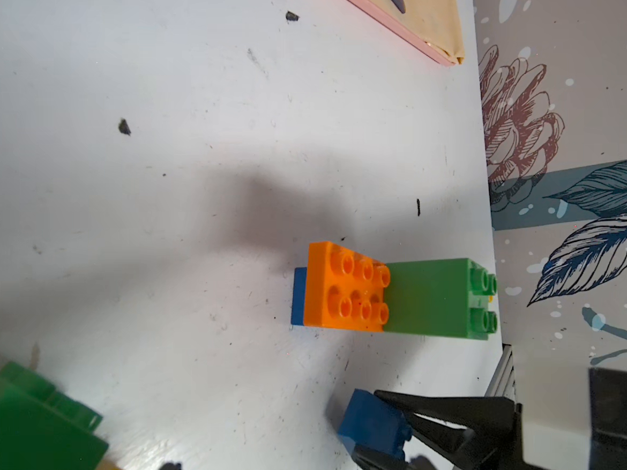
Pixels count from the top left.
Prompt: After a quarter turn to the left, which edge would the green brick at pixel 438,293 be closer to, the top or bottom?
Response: Top

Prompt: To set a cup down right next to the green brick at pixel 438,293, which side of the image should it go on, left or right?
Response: Right

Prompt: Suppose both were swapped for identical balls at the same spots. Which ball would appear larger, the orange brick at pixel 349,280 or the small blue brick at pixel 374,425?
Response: The orange brick

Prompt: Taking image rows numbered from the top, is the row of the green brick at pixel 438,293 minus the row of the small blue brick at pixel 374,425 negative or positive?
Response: Negative

